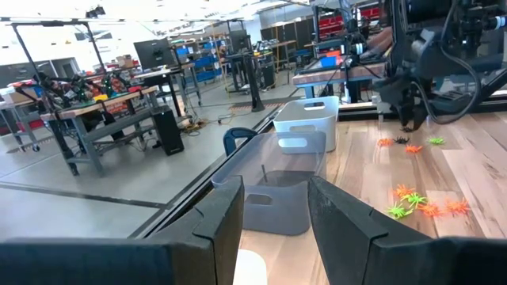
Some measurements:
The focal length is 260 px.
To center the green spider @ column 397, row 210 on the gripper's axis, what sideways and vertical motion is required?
Right by 184 mm, down by 149 mm.
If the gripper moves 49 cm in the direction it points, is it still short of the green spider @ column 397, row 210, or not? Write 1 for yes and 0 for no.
0
